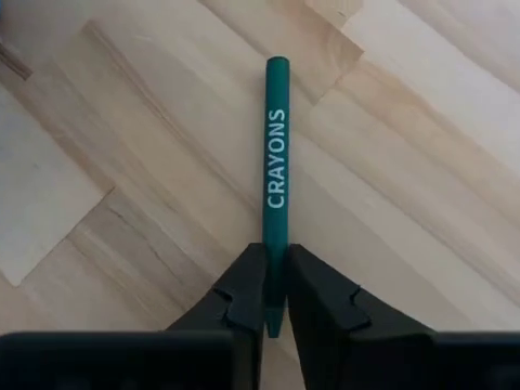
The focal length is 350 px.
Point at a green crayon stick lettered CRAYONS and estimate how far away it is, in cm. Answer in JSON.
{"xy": [274, 172], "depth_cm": 10.7}
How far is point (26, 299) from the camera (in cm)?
10.9
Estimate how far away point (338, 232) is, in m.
0.11
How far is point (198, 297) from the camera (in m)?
0.11
